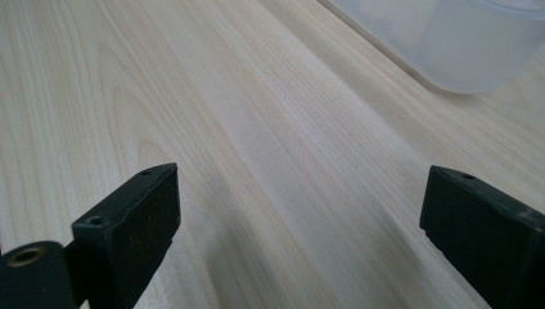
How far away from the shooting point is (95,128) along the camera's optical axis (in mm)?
144

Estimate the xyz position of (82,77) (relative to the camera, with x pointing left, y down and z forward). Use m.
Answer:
(0.111, -0.045, 0.163)

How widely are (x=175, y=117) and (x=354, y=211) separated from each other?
9.8cm

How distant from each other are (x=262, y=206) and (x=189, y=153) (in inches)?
1.75

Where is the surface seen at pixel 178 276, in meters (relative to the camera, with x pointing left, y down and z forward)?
(0.036, 0.047, 0.108)

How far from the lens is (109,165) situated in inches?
5.25

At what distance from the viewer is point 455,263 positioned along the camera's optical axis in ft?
0.248

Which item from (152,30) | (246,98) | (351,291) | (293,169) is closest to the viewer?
(351,291)

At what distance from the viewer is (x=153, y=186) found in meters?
0.074

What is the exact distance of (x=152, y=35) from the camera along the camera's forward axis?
177 millimetres

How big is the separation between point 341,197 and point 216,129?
68 millimetres

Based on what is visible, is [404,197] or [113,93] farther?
[113,93]

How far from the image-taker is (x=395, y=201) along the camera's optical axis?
117 mm

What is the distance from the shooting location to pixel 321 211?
117 mm

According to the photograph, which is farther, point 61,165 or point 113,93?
point 113,93

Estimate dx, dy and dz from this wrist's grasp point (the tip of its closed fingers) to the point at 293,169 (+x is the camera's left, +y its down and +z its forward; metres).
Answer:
(-0.001, 0.000, 0.014)

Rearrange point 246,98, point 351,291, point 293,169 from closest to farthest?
point 351,291 → point 293,169 → point 246,98

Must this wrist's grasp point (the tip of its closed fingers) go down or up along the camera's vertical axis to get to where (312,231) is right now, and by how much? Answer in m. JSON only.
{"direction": "down", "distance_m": 0.025}

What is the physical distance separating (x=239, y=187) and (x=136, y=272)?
0.062 m

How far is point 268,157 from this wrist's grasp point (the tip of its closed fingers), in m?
0.021

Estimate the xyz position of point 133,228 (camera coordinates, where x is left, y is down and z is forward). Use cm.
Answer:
(3.2, 1.7, 6.4)

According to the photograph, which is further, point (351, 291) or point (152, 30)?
point (152, 30)

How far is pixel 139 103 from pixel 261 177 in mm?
81

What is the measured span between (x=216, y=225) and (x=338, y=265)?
0.168 ft

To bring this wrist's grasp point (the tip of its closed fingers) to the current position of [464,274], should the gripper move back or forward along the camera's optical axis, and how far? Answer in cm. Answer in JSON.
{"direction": "back", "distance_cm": 4.0}

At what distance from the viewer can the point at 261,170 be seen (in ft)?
0.418

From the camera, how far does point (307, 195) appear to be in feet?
0.396
